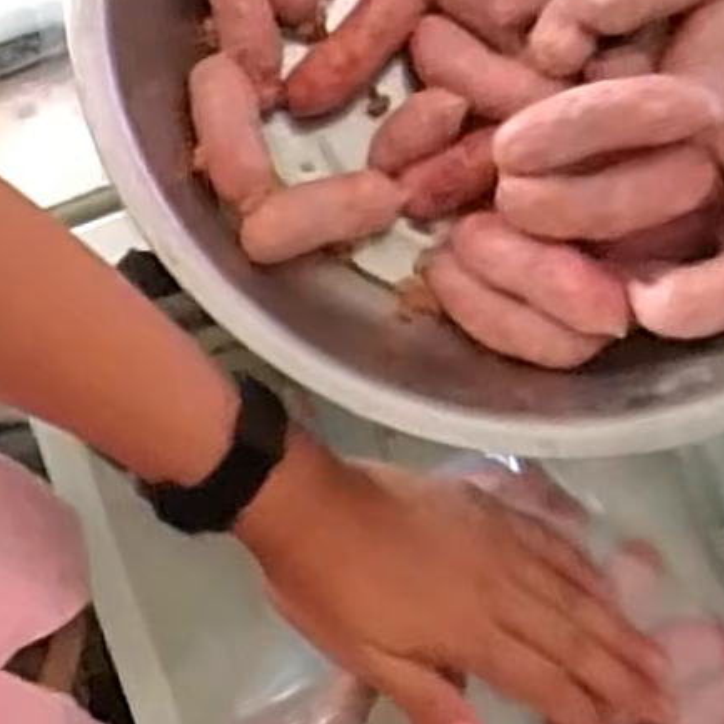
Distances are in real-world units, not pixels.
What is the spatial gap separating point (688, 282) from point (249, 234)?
7.39 inches

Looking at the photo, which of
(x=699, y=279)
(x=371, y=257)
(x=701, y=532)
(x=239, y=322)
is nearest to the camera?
(x=239, y=322)

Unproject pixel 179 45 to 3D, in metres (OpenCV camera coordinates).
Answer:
(-0.086, -0.149, 0.533)

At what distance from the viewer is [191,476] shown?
433 mm

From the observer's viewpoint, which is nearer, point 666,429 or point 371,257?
point 666,429

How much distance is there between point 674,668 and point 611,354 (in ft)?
0.444

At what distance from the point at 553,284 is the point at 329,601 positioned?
0.164 m

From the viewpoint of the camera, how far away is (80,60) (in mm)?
447

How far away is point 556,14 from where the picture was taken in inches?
20.66

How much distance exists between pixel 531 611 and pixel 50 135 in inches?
14.33

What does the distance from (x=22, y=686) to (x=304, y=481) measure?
0.141 meters

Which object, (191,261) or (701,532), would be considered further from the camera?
(701,532)

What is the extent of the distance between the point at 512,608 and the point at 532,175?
179 mm

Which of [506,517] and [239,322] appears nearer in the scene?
[239,322]

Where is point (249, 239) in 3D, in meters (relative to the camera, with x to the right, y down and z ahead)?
(-0.051, -0.055, 0.512)

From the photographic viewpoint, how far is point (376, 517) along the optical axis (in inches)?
18.91

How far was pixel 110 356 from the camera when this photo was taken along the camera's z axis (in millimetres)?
380

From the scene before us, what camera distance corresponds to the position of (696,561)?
0.823 meters

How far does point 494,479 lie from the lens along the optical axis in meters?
0.525

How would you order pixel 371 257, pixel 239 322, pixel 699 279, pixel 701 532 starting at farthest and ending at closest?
pixel 701 532 > pixel 371 257 > pixel 699 279 > pixel 239 322

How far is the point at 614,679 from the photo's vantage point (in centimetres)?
50.1

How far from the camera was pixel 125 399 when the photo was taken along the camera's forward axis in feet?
1.290

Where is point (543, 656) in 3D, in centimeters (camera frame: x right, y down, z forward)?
(7.1, 11.7, 48.4)
